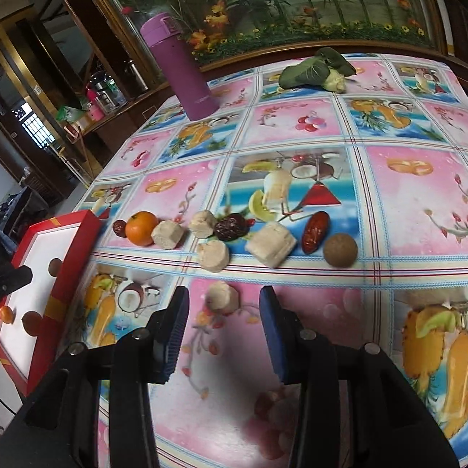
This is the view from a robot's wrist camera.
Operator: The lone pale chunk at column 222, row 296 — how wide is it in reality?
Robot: About 2.4 centimeters.
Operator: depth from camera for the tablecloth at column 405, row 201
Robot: About 13.2 centimeters.
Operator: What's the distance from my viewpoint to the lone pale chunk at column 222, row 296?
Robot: About 13.7 centimeters.
